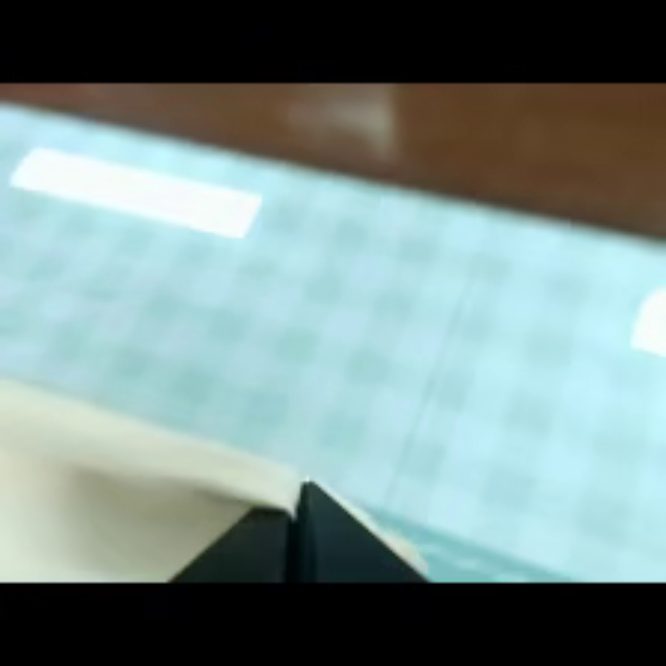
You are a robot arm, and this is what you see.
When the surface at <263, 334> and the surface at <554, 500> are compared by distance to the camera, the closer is the surface at <554, 500>.
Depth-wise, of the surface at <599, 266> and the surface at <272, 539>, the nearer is the surface at <272, 539>.
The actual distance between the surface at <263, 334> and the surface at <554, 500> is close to 0.32 m.
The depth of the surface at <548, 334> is 0.66 m.
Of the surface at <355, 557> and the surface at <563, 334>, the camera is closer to the surface at <355, 557>.
